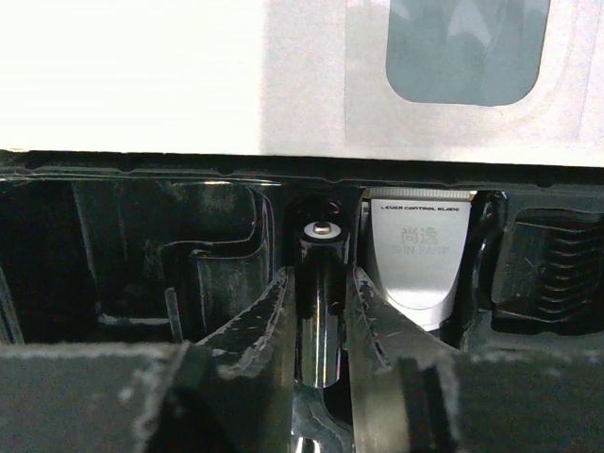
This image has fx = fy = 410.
Input: With a horizontal ruler's zero at the left edge of the photo, which has the larger reading, the ribbed comb attachment or the glossy black cylinder at <322, 269>?
Output: the ribbed comb attachment
Input: Pushing the ribbed comb attachment in a straight line until it touches the silver-faced clipper: which way does the ribbed comb attachment travel in the camera's view, left or right?
Output: left
Input: If you numbered the glossy black cylinder at <322, 269> and the silver-faced clipper from left to right, which would get number 1: the silver-faced clipper or the glossy black cylinder at <322, 269>?
Output: the glossy black cylinder
